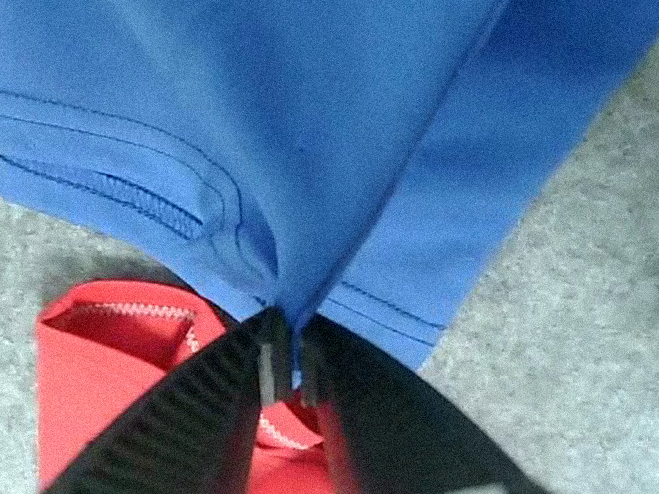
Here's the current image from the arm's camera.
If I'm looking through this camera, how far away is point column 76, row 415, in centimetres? 21.0cm
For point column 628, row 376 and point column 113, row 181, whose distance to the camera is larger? point column 628, row 376
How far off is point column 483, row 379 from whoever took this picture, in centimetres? 21.8cm
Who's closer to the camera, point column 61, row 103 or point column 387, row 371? point column 387, row 371
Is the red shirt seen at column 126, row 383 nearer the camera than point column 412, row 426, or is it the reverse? point column 412, row 426
